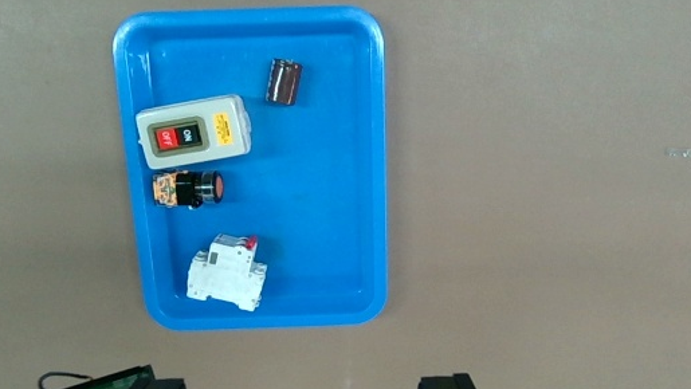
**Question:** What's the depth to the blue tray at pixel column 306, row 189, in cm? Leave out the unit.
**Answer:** 56.7

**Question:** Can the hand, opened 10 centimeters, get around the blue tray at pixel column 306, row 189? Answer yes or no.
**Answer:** no

